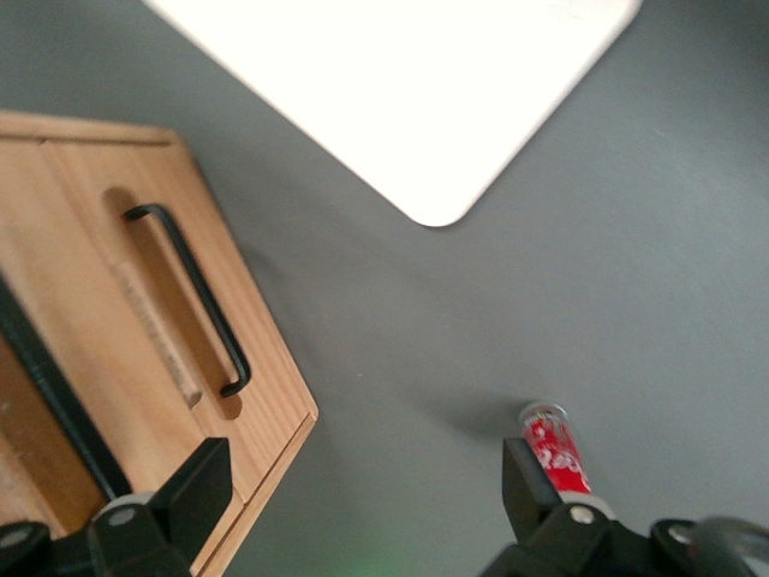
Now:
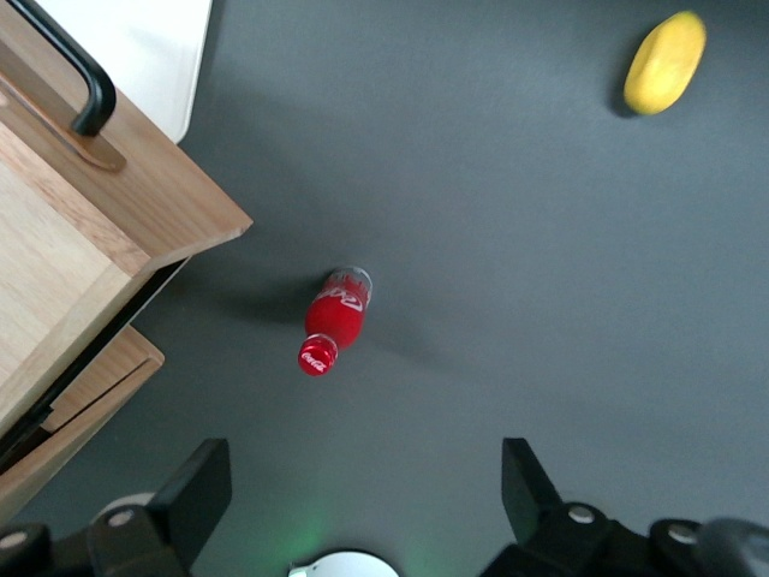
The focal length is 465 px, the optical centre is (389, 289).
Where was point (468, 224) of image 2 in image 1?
[707, 420]
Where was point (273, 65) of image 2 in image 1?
[592, 189]
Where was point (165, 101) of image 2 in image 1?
[457, 177]
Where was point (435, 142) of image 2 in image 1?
[720, 332]
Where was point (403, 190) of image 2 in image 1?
[658, 362]
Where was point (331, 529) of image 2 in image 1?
out of view
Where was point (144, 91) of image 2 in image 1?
[440, 159]
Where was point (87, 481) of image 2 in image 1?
hidden
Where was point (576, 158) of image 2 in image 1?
out of view
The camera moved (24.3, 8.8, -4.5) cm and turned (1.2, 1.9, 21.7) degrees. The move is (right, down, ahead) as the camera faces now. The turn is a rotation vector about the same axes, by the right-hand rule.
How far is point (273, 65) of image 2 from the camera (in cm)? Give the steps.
Same point in image 1: (592, 189)
Lens distortion: small
With the camera's turn undone = (592, 189) rotated by (-1.2, -1.9, -21.7) degrees = (525, 136)
Shift in x = 525 − 273 = 252 px
Pixels from centre = 525 − 389 = 136 px
Depth = (focal length × move right − pixels from centre × move ahead) / shift = (465 × 24.3 − 136 × (-4.5)) / 252 = (11299.5 − (-612)) / 252 = 11911.5 / 252 = 47.3 cm
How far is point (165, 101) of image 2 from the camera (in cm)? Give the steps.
Same point in image 1: (457, 177)
Lens distortion: small
With the camera's turn undone = (457, 177) rotated by (-1.2, -1.9, -21.7) degrees = (397, 173)
Shift in x = 397 − 165 = 232 px
Pixels from centre = 397 − 389 = 8 px
Depth = (focal length × move right − pixels from centre × move ahead) / shift = (465 × 24.3 − 8 × (-4.5)) / 232 = (11299.5 − (-36)) / 232 = 11335.5 / 232 = 48.9 cm
